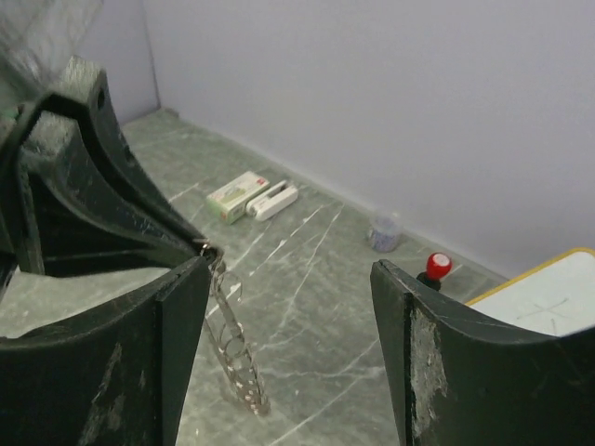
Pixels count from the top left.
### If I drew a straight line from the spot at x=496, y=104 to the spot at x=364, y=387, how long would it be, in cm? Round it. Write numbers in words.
forty-three centimetres

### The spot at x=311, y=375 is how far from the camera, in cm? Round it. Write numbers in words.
forty-seven centimetres

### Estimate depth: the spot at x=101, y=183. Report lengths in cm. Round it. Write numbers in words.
fourteen centimetres

